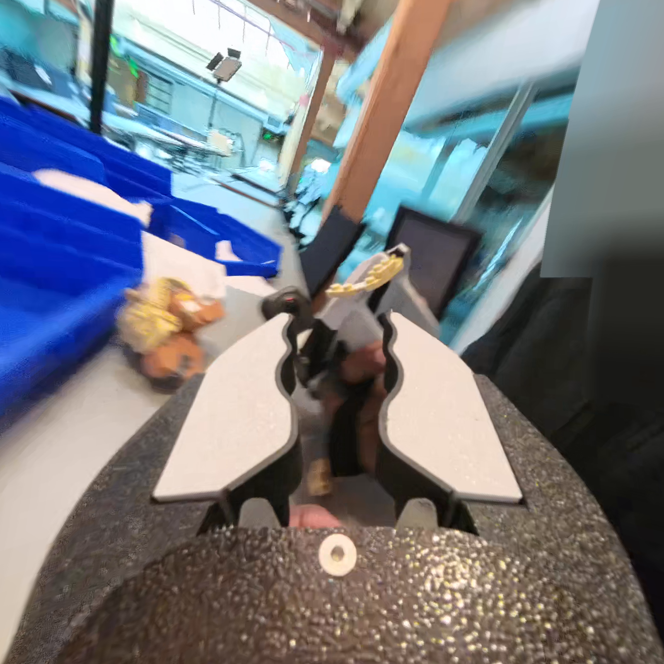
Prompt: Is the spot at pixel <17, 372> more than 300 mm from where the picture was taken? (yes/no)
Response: no

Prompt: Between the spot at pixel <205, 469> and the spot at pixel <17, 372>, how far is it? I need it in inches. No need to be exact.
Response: 7 in

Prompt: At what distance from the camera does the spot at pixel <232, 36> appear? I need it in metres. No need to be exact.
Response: 4.89 m

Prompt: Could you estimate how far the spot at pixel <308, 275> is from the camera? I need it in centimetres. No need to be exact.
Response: 104 cm

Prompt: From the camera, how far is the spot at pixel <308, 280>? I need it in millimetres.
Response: 1005 mm

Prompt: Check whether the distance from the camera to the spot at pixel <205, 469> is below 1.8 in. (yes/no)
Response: no

